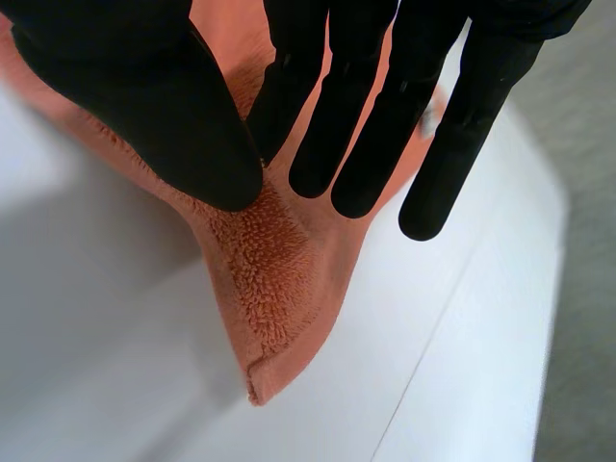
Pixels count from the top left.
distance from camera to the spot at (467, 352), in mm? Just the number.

277

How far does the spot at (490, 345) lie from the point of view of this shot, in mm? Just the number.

300

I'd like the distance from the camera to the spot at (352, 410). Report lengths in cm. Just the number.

19.9

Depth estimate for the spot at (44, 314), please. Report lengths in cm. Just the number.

13.4

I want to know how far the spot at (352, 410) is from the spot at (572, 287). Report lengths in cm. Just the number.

66.1

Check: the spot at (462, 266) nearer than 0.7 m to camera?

Yes.

